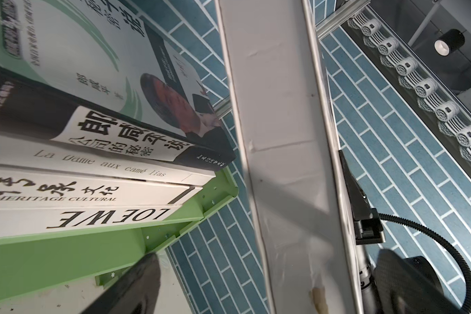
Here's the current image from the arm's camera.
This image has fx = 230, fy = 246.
> Q: in the tool frame, how should the end effector translate to align with the top book (inches)?
left: 4.8; up: 2.2
> how far do the fingers have to go forward to get to the top book
Answer in inches. Leave out the unit.
3.1
